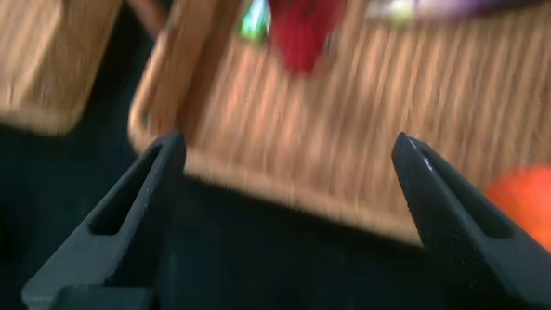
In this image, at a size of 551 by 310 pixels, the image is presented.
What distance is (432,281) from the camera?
0.878 feet

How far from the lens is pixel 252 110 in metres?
0.28

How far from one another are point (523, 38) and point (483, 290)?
32.4 centimetres

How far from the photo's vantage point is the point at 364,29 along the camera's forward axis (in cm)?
29.3

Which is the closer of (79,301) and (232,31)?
(79,301)

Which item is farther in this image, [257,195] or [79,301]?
[257,195]

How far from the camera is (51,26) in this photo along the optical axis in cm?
23.1

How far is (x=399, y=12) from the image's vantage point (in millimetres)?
284

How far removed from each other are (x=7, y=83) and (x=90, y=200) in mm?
143

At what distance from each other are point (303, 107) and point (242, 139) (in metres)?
0.06

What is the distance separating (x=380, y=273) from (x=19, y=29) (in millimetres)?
421

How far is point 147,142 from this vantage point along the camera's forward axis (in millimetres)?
215

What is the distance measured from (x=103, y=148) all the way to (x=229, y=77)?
0.14 m

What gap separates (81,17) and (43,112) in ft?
0.29

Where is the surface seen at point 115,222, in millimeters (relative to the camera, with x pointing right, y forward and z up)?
(-46, 85, -19)

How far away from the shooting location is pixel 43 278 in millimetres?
67

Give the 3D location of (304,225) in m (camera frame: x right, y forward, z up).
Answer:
(0.026, 0.273, -0.063)

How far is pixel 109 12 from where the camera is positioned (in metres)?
0.28

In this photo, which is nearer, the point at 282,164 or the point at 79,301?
the point at 79,301

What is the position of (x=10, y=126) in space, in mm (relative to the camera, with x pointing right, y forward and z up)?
(-258, 283, 28)

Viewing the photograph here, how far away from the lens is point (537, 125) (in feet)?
0.93
